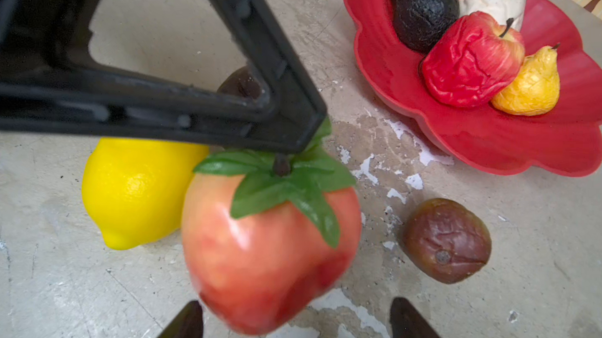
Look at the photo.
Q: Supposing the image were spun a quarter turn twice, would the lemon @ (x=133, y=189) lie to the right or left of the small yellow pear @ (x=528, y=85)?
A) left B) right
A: B
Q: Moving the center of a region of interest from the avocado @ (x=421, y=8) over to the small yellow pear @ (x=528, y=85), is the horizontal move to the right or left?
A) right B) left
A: A
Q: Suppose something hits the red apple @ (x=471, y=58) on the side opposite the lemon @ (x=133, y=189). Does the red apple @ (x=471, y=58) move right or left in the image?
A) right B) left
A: B
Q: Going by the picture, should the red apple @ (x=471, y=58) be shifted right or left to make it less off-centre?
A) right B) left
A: B
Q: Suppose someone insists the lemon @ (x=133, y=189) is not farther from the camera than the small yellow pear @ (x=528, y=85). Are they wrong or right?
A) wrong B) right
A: B
